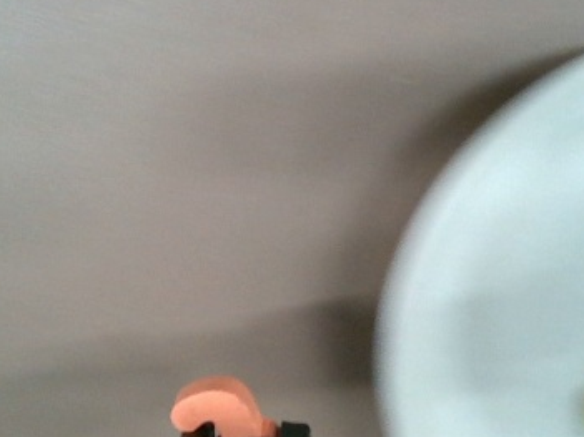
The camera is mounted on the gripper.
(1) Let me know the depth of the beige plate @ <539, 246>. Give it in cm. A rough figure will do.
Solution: 21 cm
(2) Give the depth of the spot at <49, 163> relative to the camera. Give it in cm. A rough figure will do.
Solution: 20 cm
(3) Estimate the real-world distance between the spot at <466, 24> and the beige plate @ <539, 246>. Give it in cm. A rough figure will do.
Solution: 8 cm
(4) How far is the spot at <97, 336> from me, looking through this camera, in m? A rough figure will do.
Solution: 0.22 m
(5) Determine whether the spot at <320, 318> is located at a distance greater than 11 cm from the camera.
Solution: Yes
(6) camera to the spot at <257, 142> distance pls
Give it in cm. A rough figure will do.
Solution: 21 cm
